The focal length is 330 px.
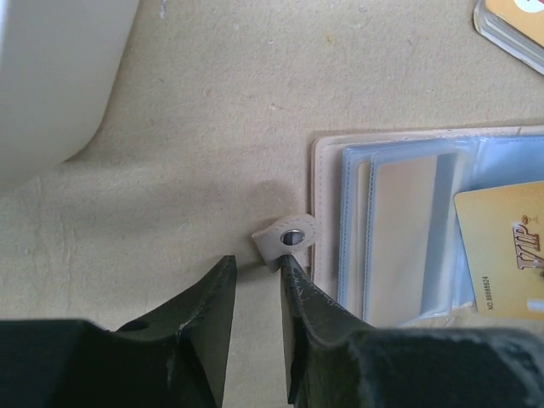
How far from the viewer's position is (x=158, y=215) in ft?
0.46

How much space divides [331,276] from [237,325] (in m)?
0.05

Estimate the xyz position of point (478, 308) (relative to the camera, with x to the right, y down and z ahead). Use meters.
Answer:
(0.117, 0.059, 0.189)

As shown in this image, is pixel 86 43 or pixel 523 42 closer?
pixel 86 43

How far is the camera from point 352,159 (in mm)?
148

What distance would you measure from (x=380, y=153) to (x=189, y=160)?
0.08 m

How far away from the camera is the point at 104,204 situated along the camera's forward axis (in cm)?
13.3

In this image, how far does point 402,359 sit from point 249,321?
0.14 meters

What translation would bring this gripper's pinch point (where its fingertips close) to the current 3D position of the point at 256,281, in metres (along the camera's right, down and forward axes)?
(-0.001, 0.011, 0.011)

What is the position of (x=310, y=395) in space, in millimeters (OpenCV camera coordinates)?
(6, 35, 60)

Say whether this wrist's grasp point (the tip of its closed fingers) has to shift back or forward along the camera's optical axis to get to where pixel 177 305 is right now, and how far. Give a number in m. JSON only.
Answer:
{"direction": "back", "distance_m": 0.060}

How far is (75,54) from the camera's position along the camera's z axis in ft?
0.26

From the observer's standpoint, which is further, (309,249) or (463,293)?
(463,293)

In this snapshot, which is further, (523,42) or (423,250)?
(423,250)

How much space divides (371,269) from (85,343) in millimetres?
152

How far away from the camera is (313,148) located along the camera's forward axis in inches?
5.62

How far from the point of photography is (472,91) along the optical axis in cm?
14.9

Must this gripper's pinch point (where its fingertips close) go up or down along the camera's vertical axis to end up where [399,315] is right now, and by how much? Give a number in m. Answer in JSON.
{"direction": "down", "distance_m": 0.035}

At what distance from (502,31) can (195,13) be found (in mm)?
126

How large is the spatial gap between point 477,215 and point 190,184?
0.444 feet

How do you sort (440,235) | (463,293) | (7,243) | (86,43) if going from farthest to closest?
(463,293)
(440,235)
(7,243)
(86,43)

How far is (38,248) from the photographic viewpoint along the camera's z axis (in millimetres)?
134

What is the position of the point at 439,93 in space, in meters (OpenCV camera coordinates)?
(0.072, -0.051, 0.146)

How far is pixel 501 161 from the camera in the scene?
0.16 metres

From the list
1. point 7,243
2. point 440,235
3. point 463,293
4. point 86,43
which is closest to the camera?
point 86,43

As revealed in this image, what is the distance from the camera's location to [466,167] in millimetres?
159

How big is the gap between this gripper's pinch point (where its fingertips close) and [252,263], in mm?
8
